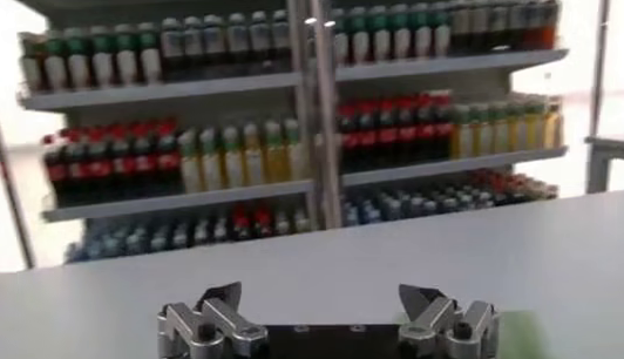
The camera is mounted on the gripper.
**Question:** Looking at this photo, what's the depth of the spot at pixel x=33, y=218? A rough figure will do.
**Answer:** 68in

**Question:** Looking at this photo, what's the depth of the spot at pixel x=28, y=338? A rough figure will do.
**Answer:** 15in

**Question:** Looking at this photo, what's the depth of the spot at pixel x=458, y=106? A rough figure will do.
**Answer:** 57in

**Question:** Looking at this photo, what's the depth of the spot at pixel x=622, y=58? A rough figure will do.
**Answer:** 82in

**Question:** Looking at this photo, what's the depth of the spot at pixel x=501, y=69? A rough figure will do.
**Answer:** 69in

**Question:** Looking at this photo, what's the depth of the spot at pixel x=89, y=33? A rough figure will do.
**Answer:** 47in

